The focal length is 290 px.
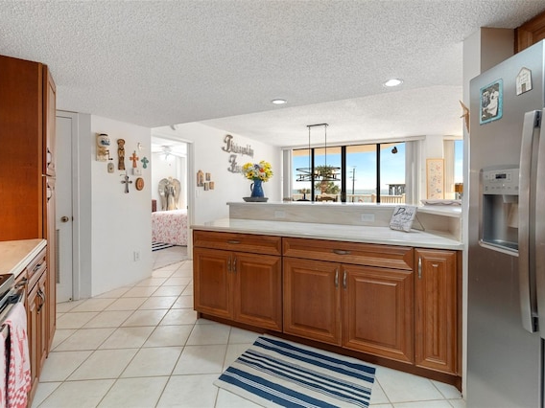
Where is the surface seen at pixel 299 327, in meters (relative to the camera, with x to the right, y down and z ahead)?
(0.21, 0.93, 2.15)

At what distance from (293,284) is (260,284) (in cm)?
29

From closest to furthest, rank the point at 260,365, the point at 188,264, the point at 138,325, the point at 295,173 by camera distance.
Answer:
the point at 260,365, the point at 138,325, the point at 188,264, the point at 295,173

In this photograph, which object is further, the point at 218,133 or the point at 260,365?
the point at 218,133

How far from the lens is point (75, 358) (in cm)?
209

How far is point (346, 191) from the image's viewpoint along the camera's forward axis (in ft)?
23.7

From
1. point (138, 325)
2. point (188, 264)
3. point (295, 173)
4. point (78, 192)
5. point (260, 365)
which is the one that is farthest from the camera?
point (295, 173)

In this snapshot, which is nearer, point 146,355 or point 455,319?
point 455,319

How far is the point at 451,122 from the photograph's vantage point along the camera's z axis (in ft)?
16.4

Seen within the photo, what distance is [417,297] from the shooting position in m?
1.74

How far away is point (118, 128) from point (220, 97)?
163cm

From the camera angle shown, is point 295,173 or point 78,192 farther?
point 295,173

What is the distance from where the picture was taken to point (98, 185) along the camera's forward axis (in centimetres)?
331

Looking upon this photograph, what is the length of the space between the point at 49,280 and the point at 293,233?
178 centimetres

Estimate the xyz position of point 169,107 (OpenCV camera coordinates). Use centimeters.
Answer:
(-105, -99, 296)

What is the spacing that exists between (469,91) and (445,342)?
1436 mm

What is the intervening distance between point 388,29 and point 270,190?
19.5 feet

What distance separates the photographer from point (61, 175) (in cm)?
312

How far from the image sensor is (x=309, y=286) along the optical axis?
2098 mm

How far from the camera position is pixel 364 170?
7.11 metres

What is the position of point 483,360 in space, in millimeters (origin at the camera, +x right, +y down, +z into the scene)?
(992, 738, 1317)

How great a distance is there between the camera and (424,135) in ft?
20.0

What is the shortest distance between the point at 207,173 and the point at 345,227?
3.11m
